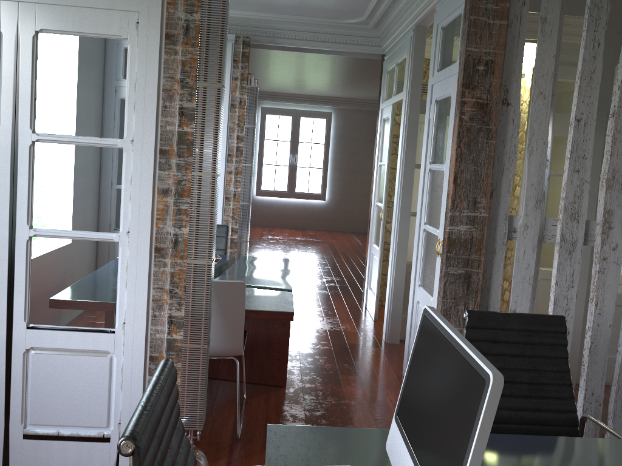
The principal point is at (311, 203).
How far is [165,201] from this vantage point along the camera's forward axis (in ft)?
7.98

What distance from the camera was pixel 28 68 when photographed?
2.37m

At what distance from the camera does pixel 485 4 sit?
235cm

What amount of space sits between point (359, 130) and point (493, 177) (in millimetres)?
9804

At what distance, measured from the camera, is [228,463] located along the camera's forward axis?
2.76 metres

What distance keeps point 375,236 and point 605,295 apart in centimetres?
329

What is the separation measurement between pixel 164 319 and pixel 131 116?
3.07 ft

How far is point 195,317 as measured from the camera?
2.46 meters

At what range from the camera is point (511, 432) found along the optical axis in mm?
2105

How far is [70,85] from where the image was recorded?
94.8 inches

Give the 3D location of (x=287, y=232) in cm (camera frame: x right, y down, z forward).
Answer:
(-51, 63, 1145)

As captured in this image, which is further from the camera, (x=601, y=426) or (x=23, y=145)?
(x=23, y=145)

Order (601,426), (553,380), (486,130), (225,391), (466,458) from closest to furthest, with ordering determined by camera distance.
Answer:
1. (466,458)
2. (601,426)
3. (553,380)
4. (486,130)
5. (225,391)

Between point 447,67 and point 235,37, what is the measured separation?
2.60 metres

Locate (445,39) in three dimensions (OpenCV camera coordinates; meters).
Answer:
(0.92, -1.12, 3.67)

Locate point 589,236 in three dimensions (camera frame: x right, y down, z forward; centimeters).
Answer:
(131, 16, 253)

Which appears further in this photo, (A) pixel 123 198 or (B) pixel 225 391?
(B) pixel 225 391

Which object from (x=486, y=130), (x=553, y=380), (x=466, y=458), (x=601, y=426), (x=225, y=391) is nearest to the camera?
(x=466, y=458)

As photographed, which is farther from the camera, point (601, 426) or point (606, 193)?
point (606, 193)

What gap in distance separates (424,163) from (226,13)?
6.62ft

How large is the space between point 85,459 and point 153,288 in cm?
89

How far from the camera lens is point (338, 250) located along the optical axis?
9.65 meters

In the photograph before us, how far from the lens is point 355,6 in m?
4.91
